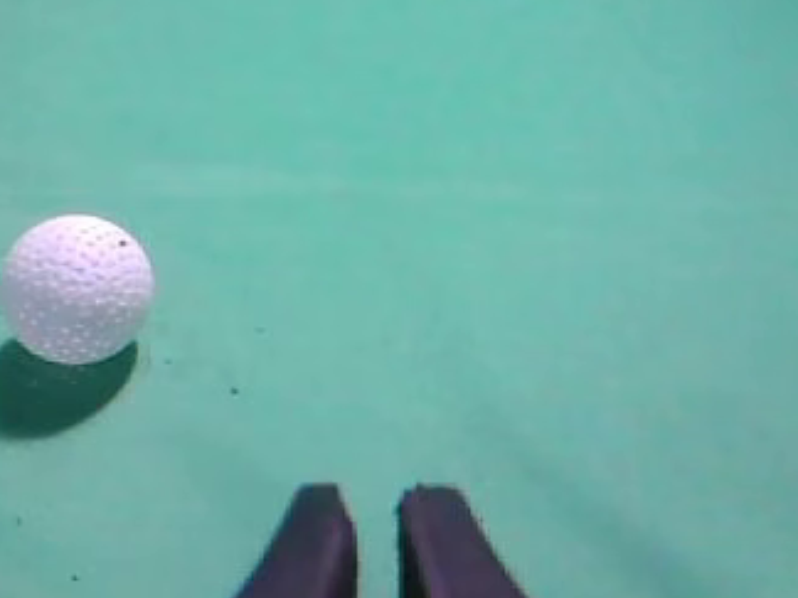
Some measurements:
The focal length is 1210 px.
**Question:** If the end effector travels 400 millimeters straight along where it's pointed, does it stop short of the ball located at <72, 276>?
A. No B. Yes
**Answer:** A

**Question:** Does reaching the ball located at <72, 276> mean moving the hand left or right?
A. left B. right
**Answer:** A

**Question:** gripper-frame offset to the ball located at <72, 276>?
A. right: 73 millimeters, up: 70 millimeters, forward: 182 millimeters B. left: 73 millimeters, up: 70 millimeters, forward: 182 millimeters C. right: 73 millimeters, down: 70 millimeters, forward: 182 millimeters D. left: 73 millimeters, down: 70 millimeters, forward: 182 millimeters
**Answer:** D

